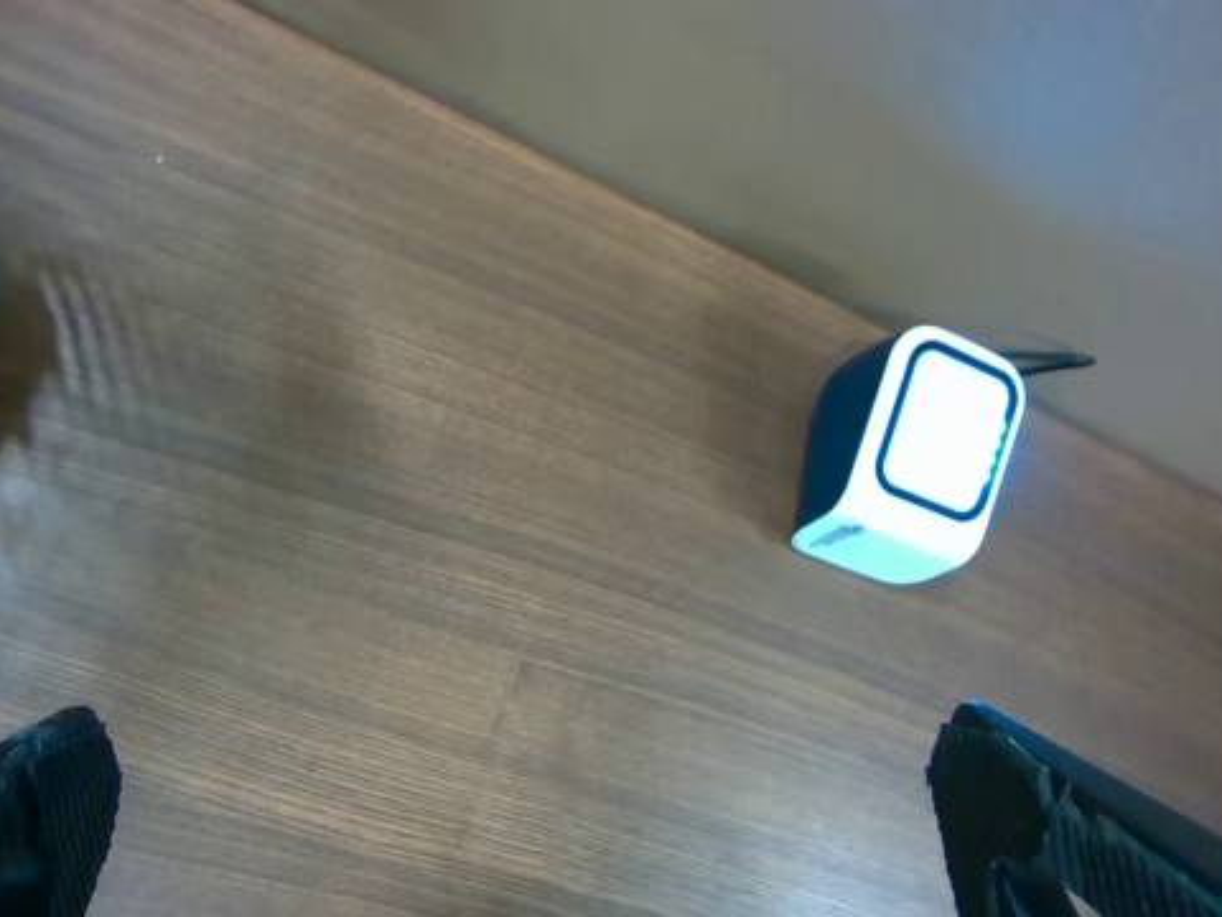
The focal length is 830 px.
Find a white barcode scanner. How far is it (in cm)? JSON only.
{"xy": [920, 411], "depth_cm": 42.6}
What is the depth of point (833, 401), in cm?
47.8
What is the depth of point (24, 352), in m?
0.37
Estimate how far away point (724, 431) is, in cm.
47.9
